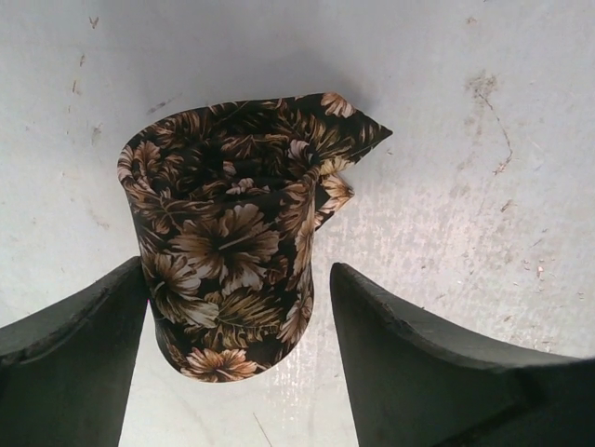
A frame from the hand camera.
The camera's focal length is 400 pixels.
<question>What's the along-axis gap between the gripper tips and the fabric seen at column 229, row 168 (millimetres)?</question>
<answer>27</answer>
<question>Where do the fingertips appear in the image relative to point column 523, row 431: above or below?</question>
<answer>above</answer>
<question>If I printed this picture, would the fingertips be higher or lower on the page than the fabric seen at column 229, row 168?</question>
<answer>lower</answer>
